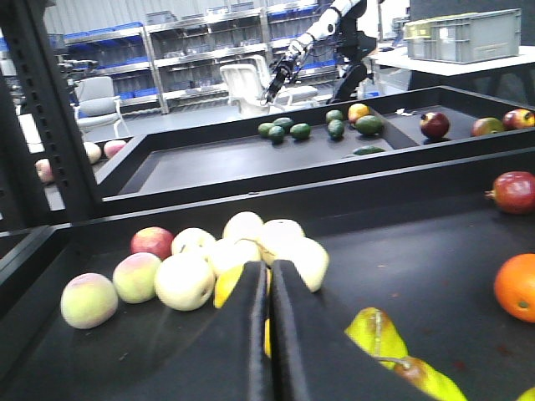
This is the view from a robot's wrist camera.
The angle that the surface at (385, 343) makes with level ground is 71 degrees.
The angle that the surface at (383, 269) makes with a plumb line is 90 degrees.
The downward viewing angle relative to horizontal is 22 degrees.
